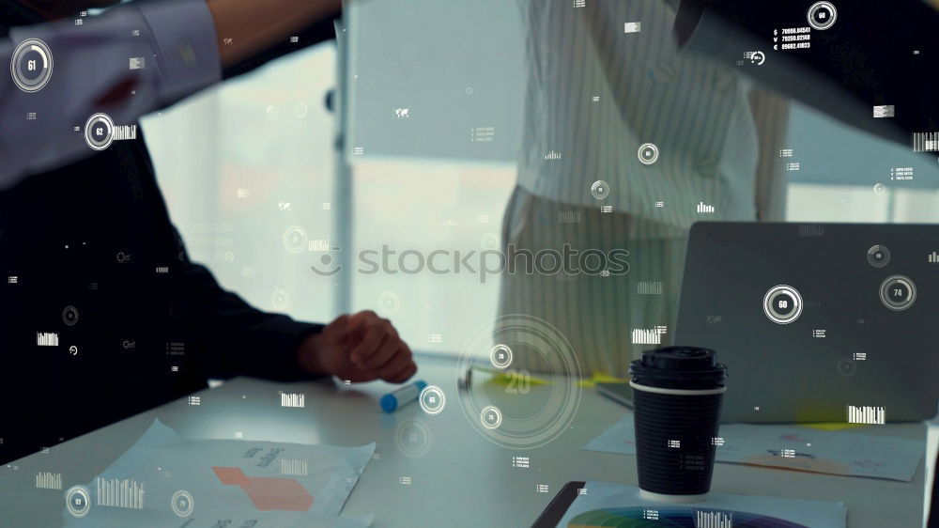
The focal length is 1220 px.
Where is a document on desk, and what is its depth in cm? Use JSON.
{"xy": [792, 450], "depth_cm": 114.4}
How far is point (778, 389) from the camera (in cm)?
116.2
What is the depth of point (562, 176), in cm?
116.8
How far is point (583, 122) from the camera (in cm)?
117.2
